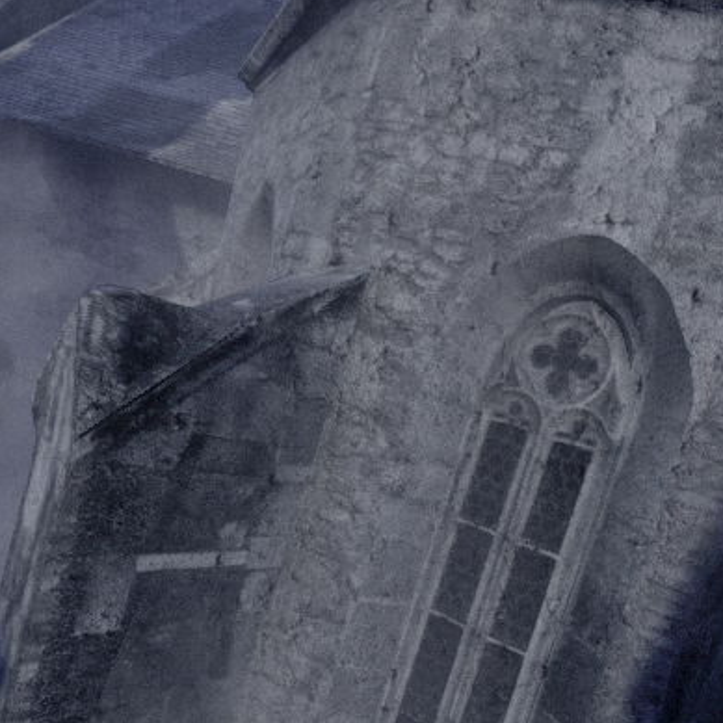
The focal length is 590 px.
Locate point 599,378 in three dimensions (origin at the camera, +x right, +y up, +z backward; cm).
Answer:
(130, -10, -309)

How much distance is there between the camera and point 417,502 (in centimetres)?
326

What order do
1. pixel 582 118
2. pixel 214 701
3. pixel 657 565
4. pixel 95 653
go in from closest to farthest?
1. pixel 657 565
2. pixel 95 653
3. pixel 582 118
4. pixel 214 701

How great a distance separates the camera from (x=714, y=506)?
8.30 feet

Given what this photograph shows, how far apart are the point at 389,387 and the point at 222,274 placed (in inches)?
101

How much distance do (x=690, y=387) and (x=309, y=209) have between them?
93.9 inches

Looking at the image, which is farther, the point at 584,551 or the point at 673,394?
the point at 584,551

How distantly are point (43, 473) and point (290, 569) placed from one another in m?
1.34

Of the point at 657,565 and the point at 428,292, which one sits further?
the point at 428,292

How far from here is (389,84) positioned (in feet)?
11.6

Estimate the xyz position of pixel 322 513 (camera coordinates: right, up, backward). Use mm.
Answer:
(-208, -885, -3374)

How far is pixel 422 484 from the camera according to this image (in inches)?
128

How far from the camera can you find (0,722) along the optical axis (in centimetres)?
268

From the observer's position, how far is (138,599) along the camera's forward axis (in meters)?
2.90

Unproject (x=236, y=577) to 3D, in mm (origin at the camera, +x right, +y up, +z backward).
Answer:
(-658, -1181, -3208)

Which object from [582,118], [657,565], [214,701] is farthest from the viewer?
[214,701]

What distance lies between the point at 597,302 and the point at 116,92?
9.50m

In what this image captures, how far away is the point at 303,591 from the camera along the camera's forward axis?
3363 millimetres

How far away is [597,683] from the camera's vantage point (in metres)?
2.64

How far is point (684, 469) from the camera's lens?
2.61 meters

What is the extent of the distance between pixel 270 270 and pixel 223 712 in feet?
8.92

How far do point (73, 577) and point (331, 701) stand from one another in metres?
1.56

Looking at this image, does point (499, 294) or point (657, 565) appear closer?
point (657, 565)
